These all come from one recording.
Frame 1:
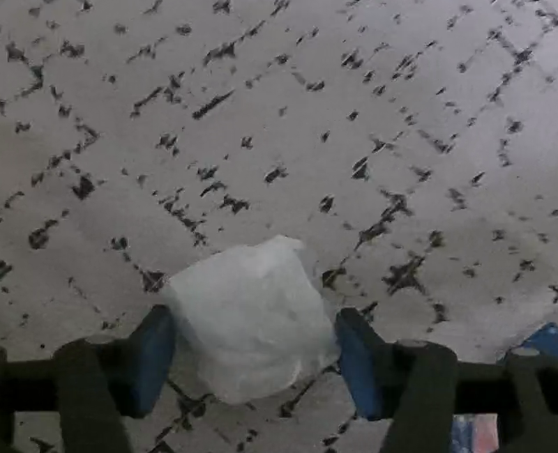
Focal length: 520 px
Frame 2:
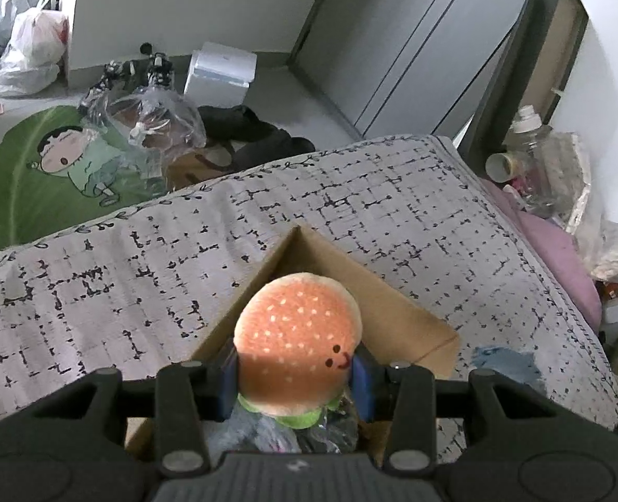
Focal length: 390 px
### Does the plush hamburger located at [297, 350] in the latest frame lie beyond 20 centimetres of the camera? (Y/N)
N

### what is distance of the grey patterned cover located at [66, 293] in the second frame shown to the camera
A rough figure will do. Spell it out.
twenty-five centimetres

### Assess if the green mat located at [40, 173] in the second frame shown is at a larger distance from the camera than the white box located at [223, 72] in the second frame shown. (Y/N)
N

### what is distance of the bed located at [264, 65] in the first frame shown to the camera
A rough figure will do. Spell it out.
twenty-one centimetres

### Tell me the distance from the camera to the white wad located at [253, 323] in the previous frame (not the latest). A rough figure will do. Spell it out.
fourteen centimetres

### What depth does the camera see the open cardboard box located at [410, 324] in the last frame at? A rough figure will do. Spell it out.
twenty-seven centimetres

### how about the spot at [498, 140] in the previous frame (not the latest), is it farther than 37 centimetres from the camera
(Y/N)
N

